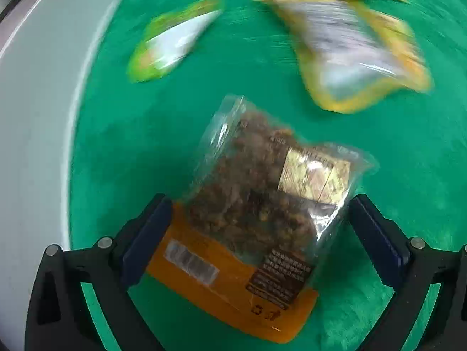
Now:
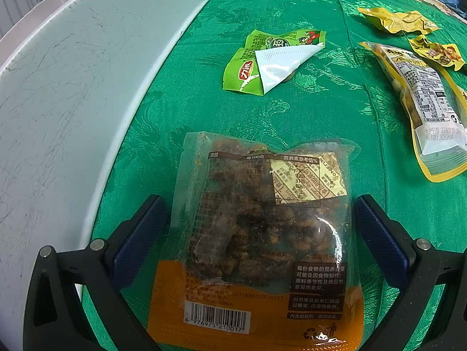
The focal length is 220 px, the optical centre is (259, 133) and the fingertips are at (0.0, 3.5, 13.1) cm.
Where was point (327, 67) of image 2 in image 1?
[223, 29]
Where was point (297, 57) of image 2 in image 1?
[194, 29]
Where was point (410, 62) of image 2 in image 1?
[313, 1]
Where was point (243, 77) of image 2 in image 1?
[150, 63]
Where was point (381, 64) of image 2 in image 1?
[276, 11]
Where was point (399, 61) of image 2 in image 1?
[299, 3]
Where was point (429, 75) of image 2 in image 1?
[338, 9]
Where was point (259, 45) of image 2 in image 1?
[162, 28]
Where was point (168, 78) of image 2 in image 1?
[96, 83]
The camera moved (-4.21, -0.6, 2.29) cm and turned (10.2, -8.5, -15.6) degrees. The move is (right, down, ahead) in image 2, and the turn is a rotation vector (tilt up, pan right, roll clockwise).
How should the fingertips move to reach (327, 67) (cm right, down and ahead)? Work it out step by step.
In image 1: (223, 29)
Lens distortion: too large to triangulate
Estimated depth: about 17.7 cm
Right of the camera: about 5.9 cm
Down from the camera: about -5.7 cm
From the fingertips = (right, down, depth) - fingertips = (5.9, -5.7, 17.7) - (0.0, 3.5, 13.1) = (5.9, -9.2, 4.6) cm
If I closed now, would that point be between the fingertips? no
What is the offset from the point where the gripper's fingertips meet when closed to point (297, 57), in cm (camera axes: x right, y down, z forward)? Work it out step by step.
In image 1: (194, 29)
Lens distortion: too large to triangulate
Estimated depth: about 15.7 cm
Right of the camera: about 2.9 cm
Down from the camera: about -5.7 cm
From the fingertips = (right, down, depth) - fingertips = (2.9, -5.7, 15.7) - (0.0, 3.5, 13.1) = (2.9, -9.2, 2.6) cm
If I closed now, would that point be between the fingertips? no
